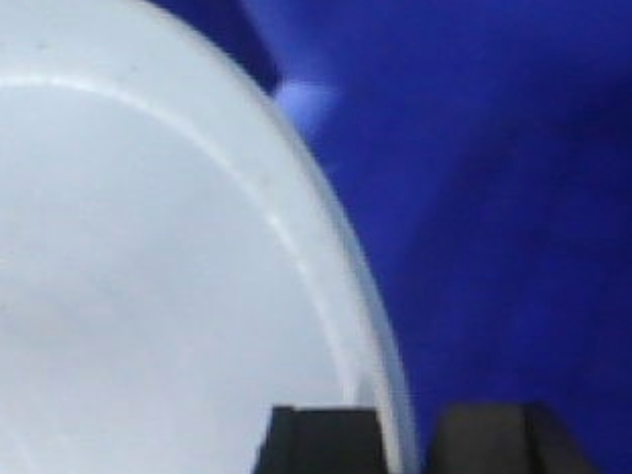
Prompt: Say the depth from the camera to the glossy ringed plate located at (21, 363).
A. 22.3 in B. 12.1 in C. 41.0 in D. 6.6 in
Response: D. 6.6 in

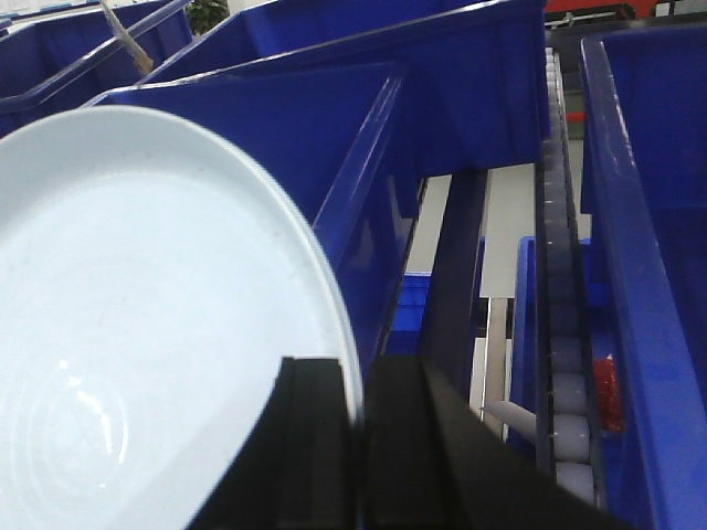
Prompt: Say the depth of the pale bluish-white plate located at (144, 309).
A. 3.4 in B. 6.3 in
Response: B. 6.3 in

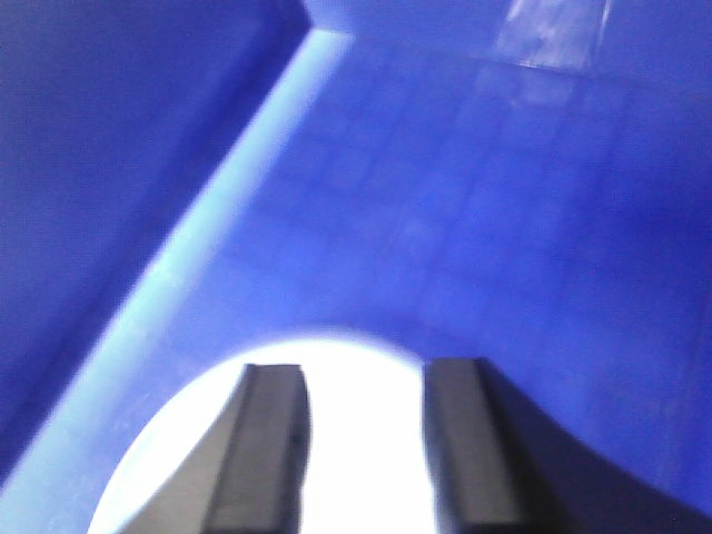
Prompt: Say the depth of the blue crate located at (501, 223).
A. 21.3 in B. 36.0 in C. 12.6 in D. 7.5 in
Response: C. 12.6 in

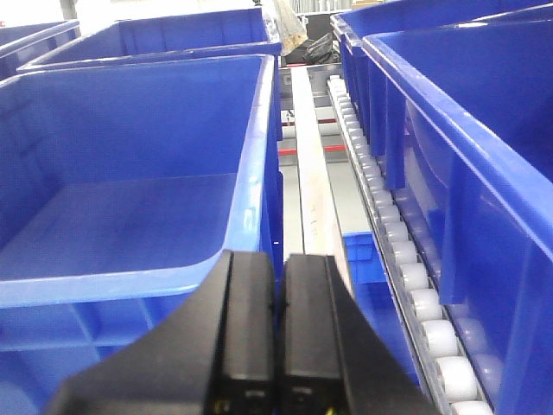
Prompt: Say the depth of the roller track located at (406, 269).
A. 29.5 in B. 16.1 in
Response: B. 16.1 in

